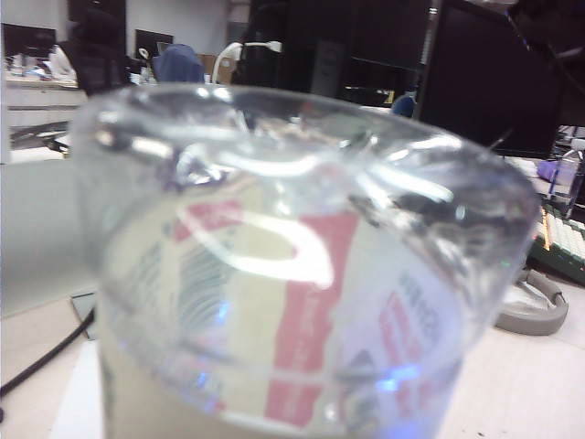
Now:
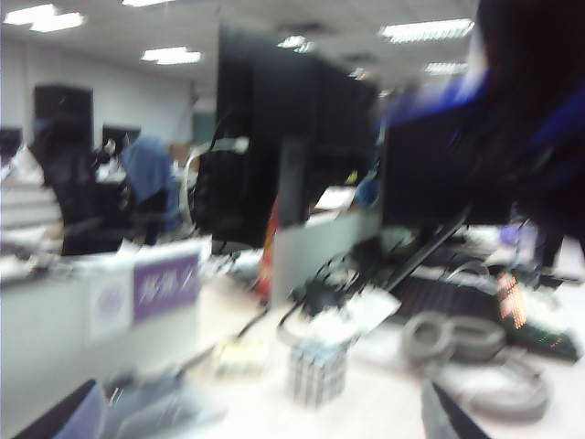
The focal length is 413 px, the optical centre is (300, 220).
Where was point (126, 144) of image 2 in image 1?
[158, 51]
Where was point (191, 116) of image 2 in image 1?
[225, 27]
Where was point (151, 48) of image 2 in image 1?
out of view
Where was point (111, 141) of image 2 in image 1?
[143, 49]
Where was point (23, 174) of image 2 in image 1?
[57, 76]
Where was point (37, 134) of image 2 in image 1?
[70, 32]
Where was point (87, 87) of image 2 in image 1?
out of view
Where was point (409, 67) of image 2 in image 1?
out of view
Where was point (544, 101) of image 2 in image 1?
moved
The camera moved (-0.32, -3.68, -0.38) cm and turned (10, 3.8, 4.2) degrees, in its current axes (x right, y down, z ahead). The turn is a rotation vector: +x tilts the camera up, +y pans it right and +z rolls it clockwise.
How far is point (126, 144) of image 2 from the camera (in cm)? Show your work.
Match in image 1: (158, 51)
Lens distortion: small
Corrected for the turn = (158, 51) rotated by (-10, -3.8, -4.2) degrees = (126, 138)
Shift in y = 138 − 144 = -6 px, too small to triangulate
Estimated depth ≈ 440.4 cm
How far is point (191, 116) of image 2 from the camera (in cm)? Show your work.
Match in image 1: (225, 27)
Lens distortion: small
Corrected for the turn = (225, 27) rotated by (-10, -3.8, -4.2) degrees = (191, 113)
Shift in y = 113 − 116 = -3 px, too small to triangulate
Estimated depth ≈ 566.4 cm
